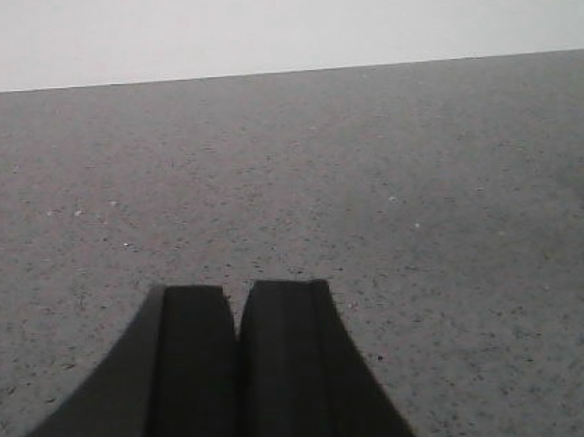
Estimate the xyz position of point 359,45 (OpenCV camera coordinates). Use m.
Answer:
(0.065, -0.167, 0.664)

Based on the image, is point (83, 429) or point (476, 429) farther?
point (476, 429)

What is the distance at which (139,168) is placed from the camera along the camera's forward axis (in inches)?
18.44

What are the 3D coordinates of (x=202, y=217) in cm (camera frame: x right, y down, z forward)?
(-5.2, 0.0, 40.3)

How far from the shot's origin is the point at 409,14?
655mm

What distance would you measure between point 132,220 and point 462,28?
1.356 feet

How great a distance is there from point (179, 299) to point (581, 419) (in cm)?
20.1

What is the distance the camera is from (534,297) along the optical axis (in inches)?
12.80

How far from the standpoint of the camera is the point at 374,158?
0.468m

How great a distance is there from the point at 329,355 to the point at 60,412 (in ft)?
0.112

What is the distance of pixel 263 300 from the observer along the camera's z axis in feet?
0.338

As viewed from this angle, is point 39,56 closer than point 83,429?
No

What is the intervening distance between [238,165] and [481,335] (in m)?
0.217

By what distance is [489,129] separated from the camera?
0.509 metres

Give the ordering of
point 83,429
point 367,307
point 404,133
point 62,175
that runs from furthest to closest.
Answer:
point 404,133, point 62,175, point 367,307, point 83,429

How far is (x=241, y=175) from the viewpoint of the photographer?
452mm

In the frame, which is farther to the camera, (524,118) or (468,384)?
(524,118)

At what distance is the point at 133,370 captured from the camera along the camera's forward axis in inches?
3.39

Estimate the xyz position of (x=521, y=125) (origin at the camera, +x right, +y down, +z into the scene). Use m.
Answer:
(0.166, -0.068, 0.516)

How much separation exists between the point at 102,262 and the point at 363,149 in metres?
0.206

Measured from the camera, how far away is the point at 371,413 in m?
0.083

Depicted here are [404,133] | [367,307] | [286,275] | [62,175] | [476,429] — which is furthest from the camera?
[404,133]
